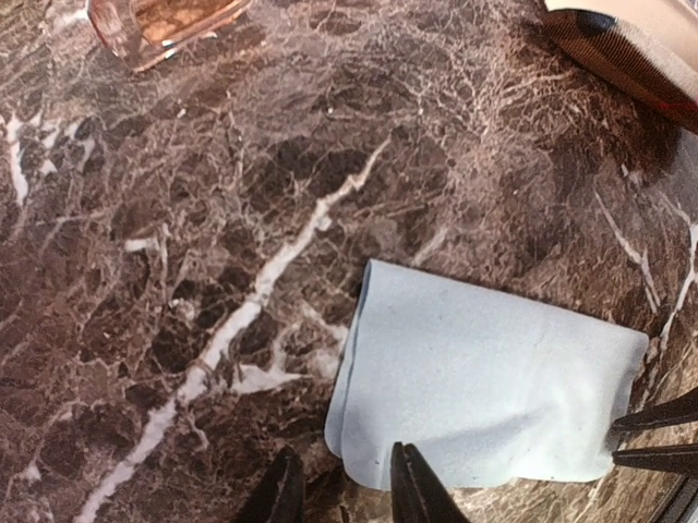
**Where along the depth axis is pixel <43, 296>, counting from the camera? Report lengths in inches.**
3.8

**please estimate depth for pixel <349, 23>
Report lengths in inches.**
5.0

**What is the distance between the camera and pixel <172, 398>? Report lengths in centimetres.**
10.1

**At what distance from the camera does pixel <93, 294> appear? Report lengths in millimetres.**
100

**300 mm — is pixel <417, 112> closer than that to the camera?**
Yes

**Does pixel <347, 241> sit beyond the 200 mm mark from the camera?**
No

